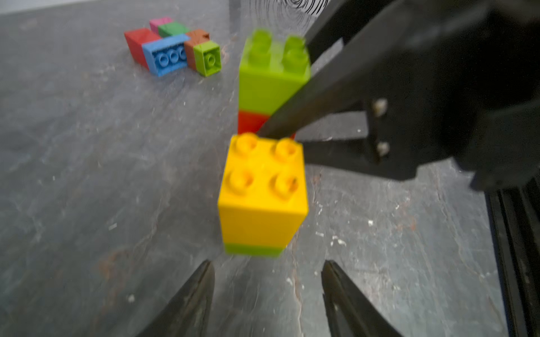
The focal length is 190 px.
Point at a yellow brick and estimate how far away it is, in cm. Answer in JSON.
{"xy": [263, 193], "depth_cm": 6.8}
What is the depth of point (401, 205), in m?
0.196
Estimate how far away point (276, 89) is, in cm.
8.3
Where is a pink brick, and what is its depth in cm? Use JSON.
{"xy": [156, 22], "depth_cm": 28.2}
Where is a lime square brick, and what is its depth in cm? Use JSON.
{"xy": [274, 65], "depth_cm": 8.2}
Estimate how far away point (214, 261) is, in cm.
14.1
